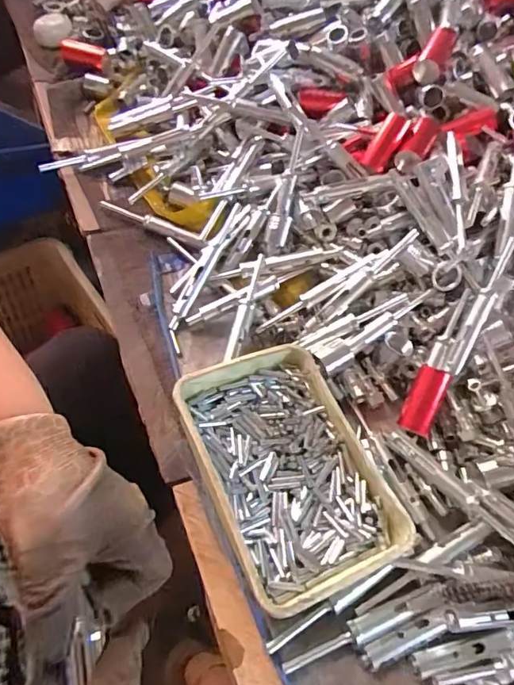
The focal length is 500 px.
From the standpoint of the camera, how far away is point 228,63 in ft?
2.20

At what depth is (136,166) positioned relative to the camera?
61.4 centimetres

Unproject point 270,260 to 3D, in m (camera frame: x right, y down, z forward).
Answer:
(0.014, -0.087, 0.531)

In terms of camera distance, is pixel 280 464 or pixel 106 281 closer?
pixel 280 464

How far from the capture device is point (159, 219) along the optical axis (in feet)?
1.88

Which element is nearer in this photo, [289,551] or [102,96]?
[289,551]

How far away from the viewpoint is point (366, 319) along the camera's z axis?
19.69 inches

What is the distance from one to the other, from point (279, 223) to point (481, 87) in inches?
12.15

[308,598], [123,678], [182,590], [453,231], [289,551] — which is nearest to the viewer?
[123,678]

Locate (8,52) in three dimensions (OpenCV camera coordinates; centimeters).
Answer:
(-61.5, -71.6, 122.2)

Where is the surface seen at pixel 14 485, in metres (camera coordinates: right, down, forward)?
(-0.133, 0.079, 0.272)

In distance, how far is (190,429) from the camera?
16.21 inches

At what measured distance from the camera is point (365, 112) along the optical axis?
24.52 inches

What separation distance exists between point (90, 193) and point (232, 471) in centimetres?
38.4

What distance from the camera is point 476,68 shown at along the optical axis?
61.2 centimetres

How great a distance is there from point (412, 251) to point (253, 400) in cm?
21.6

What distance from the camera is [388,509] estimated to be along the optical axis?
41.4 centimetres

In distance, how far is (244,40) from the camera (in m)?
0.65

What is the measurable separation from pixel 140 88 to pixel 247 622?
0.67 m

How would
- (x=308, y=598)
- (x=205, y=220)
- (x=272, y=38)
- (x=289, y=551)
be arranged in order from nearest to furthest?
(x=308, y=598)
(x=289, y=551)
(x=205, y=220)
(x=272, y=38)

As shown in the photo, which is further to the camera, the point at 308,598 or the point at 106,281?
the point at 106,281

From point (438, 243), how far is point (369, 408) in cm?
17.9

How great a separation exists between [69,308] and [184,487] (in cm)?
72.2
